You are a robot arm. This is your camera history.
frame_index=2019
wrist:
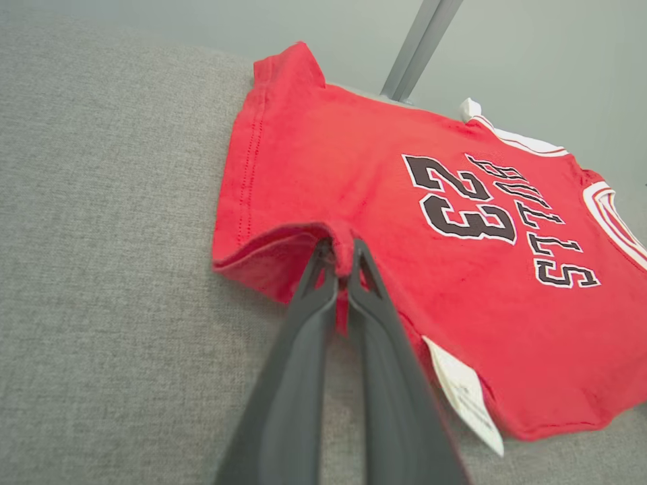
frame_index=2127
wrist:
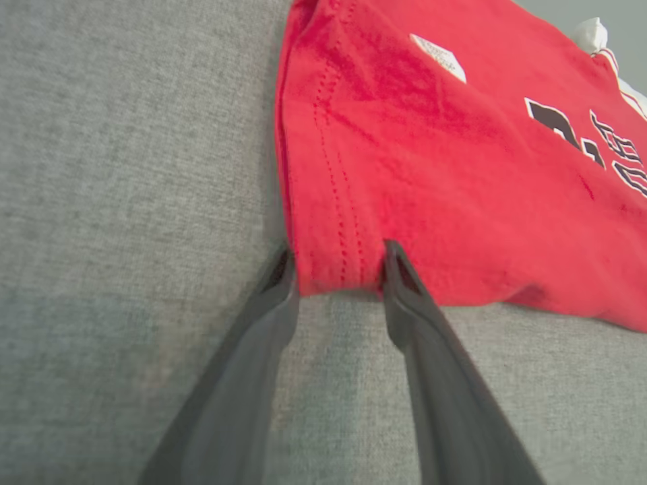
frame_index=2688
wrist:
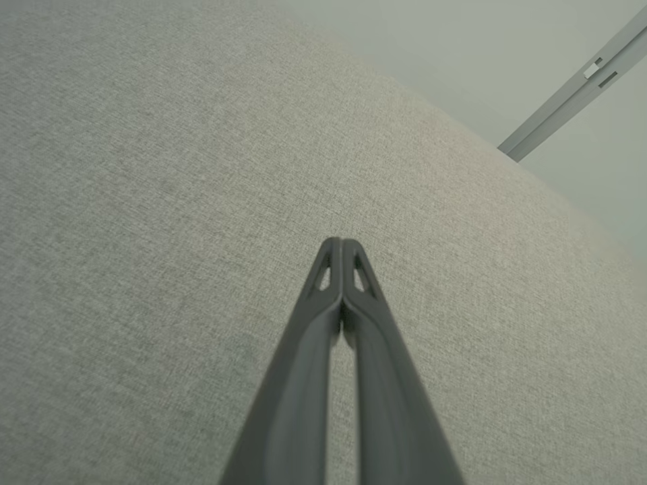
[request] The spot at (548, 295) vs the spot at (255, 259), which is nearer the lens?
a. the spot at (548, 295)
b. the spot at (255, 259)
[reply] b
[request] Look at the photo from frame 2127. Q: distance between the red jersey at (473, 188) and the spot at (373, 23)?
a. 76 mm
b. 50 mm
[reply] a
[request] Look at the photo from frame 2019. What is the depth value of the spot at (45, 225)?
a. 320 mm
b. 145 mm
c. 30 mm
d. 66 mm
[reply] b
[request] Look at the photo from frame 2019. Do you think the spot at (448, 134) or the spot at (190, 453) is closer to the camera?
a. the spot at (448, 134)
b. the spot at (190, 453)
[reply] b
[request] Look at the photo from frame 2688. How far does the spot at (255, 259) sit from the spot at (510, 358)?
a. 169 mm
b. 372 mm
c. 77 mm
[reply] a
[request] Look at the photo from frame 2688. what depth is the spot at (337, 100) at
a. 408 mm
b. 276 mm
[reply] b
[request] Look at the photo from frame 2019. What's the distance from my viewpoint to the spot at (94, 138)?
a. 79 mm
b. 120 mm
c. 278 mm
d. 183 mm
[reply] d
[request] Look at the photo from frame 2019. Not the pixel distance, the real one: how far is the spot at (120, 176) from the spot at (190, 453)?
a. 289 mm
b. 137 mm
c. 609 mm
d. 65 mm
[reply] b
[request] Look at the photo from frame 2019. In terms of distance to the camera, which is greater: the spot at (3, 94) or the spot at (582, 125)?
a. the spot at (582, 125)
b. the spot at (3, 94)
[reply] a
